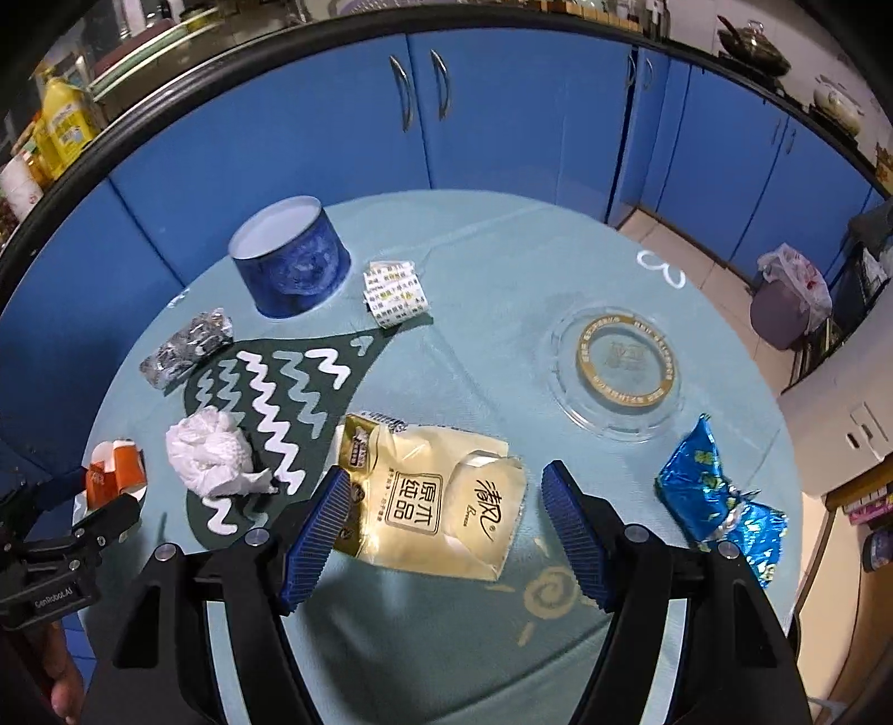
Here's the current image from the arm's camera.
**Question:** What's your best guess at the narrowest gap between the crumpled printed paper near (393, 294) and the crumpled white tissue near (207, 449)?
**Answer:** 93 millimeters.

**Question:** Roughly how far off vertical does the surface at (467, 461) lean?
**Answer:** 68 degrees.

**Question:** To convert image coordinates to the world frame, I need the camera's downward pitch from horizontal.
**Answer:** 56 degrees.

